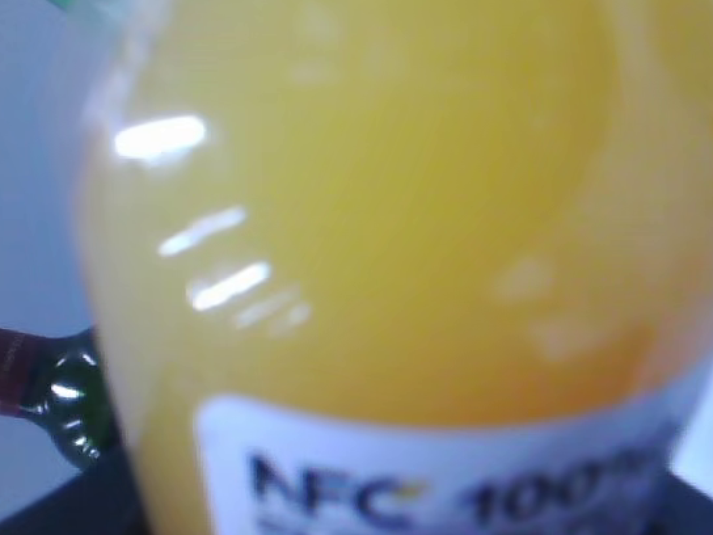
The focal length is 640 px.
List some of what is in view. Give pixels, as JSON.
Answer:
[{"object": "bottle", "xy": [426, 203]}]

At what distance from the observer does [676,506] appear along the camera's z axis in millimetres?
74

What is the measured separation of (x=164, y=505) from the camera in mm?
76

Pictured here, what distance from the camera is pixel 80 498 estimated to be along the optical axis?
0.076m

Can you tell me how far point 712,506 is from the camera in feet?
0.247

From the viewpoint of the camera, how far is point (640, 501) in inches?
2.96

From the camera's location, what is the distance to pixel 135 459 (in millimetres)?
85
